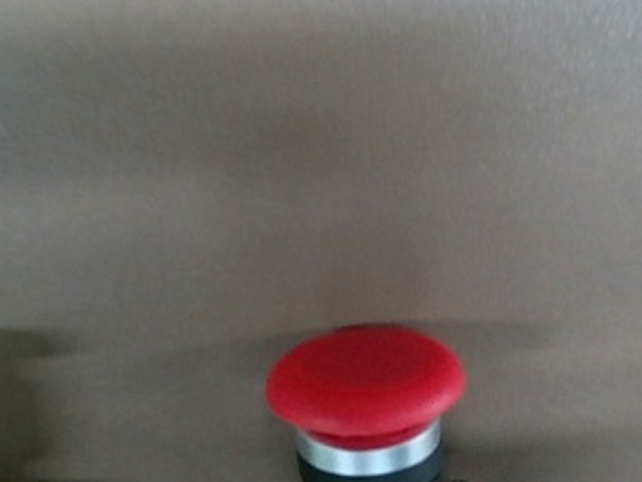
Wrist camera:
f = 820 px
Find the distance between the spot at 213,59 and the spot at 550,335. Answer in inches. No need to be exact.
I'd say 4 inches.
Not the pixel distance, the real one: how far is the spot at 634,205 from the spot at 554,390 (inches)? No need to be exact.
Best guess: 2 inches.
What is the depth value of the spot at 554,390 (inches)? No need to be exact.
7 inches from the camera.
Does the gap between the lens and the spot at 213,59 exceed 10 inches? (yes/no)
no
